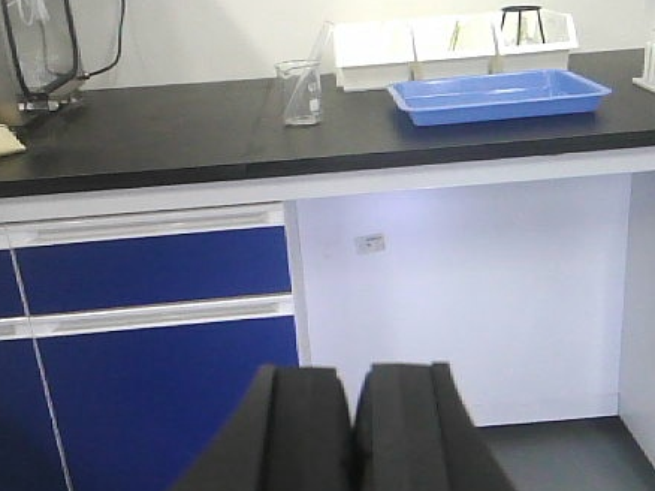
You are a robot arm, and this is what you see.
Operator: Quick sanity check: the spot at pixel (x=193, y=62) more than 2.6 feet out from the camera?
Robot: Yep
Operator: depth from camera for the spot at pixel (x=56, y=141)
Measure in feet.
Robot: 4.1
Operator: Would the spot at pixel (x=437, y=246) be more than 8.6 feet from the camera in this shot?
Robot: Nope
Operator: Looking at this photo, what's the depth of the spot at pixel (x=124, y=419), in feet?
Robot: 3.9
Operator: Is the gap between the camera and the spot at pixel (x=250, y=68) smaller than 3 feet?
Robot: Nope
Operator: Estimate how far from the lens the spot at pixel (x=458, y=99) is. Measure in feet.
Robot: 4.3
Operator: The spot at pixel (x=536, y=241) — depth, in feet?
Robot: 4.8
